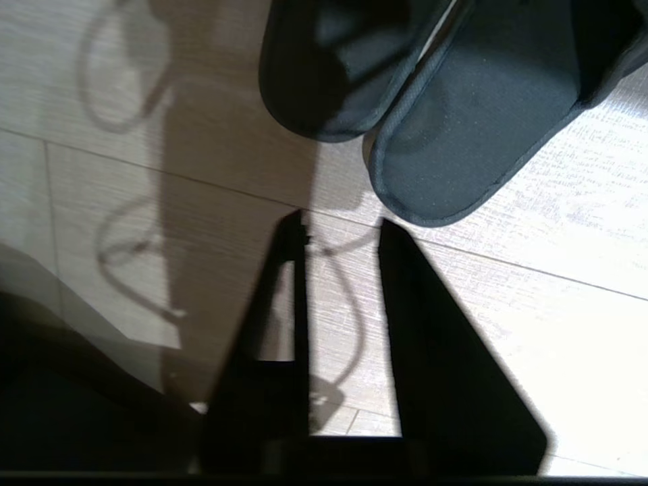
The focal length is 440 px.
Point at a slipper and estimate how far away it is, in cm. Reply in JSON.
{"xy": [341, 44], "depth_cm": 22.8}
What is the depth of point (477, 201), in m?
0.263
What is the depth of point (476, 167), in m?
0.251
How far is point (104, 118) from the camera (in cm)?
28.0
